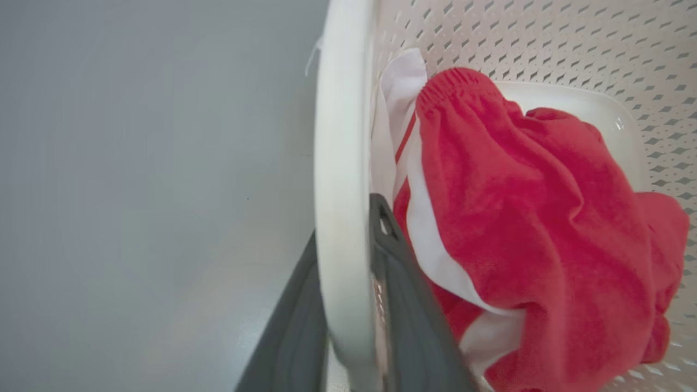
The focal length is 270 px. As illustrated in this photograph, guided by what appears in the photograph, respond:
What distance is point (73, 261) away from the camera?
0.667 ft

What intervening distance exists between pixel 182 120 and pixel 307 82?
0.106 m

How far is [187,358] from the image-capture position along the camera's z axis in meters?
0.200

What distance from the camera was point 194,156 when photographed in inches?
8.39

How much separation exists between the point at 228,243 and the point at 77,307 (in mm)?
134

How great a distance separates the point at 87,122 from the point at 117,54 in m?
0.062

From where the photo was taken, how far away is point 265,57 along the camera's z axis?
21.9 cm

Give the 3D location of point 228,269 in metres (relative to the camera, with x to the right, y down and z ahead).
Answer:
(-0.094, 0.066, 0.210)

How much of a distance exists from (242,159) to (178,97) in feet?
0.239

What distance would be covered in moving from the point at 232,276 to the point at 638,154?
0.347 meters

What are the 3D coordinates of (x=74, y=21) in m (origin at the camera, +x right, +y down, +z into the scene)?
(-0.233, -0.141, 0.211)

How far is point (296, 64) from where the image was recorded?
21.9 cm

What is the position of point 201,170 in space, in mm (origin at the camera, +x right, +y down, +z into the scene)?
(-118, -13, 213)

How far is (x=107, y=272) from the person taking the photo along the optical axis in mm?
205

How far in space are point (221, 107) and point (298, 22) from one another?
3.75 inches

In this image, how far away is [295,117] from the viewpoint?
0.716ft

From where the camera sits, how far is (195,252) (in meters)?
0.210

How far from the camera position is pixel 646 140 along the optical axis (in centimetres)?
20.7
